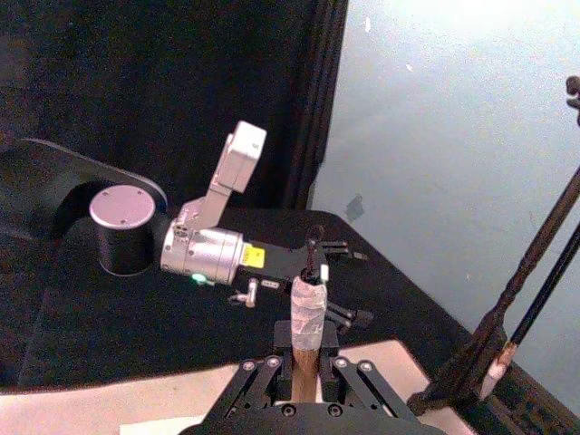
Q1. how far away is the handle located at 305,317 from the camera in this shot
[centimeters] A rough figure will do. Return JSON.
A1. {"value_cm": 13}

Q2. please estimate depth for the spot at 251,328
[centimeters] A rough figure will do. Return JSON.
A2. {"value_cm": 48}

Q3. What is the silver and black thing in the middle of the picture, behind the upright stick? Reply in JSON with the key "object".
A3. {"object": "robot arm"}

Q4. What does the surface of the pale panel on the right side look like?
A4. It is mostly plain and smooth, with a small dark diamond-shaped mark near its lower left.

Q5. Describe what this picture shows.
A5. A black gripper holds an upright stick with a pale wrapped top, while a silver and black robot arm sits beyond it against dark cloth and a pale panel.

